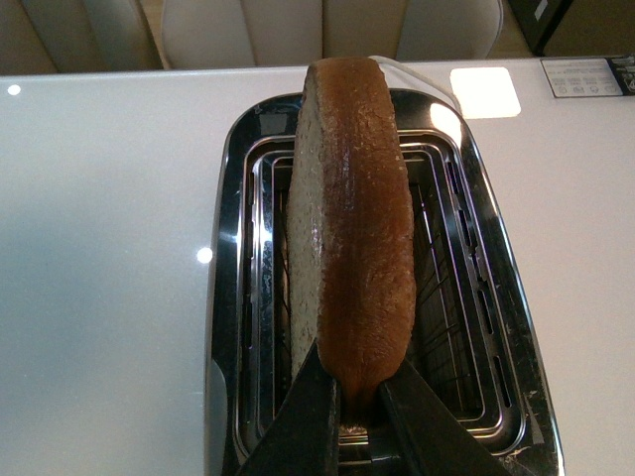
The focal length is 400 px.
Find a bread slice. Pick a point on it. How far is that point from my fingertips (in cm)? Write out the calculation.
Where the fingertips would meet: at (348, 331), depth ~ 10.0 cm
Bread slice: at (349, 208), depth ~ 7.8 cm
Forward = object depth - fingertip depth = 7.8 - 10.0 = -2.2 cm
Right of the fingertips ~ -0.2 cm
Down from the fingertips ~ -2.9 cm
Straight-line distance = sqrt(forward**2 + right**2 + down**2) = sqrt((-2.2)**2 + (-0.2)**2 + (-2.9)**2) = 3.6 cm
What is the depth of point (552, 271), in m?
0.408
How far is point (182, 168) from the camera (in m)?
0.470
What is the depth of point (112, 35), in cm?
61.2
